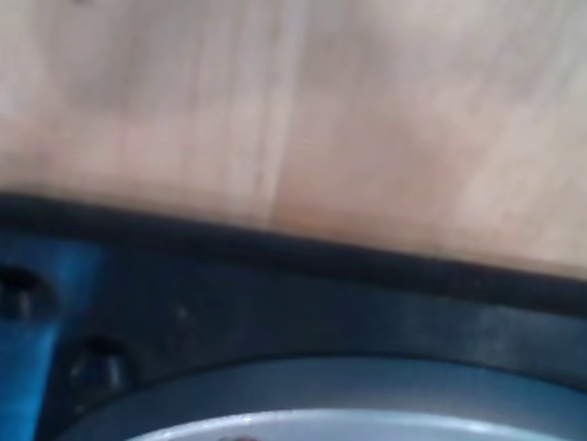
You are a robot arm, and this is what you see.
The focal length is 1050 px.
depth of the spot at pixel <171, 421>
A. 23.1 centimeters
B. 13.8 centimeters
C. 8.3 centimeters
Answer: B.
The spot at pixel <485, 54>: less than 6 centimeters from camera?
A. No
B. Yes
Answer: A.
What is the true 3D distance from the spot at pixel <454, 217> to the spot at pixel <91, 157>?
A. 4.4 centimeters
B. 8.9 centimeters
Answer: A.
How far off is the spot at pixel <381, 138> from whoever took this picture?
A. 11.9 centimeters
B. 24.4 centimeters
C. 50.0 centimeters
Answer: A.
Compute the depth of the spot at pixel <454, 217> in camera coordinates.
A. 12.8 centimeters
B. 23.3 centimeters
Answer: A.
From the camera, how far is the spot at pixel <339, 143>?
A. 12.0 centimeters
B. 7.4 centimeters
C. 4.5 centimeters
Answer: A.
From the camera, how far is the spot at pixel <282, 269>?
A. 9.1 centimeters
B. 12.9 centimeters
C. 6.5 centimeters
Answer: B.
